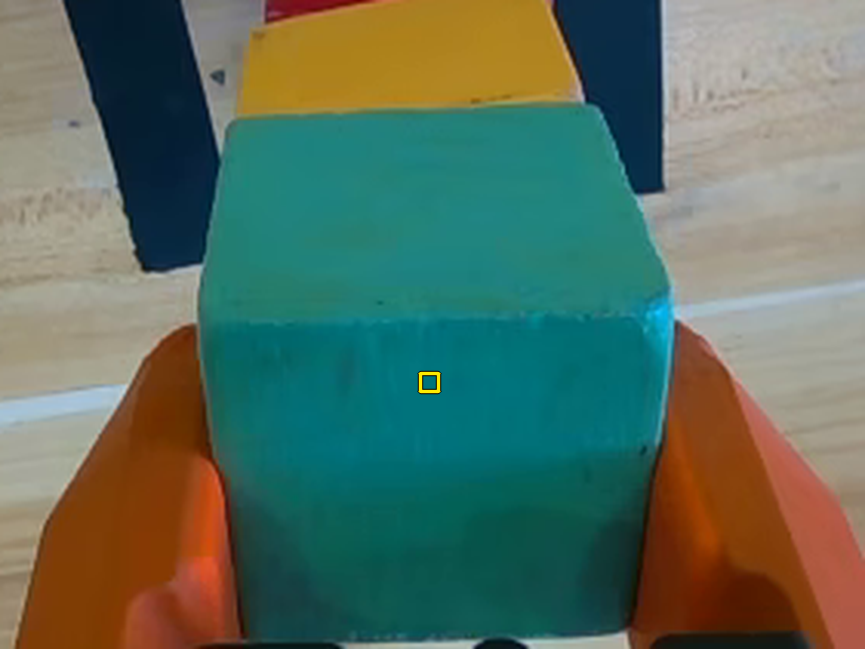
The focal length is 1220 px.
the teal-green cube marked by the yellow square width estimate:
4.0 cm
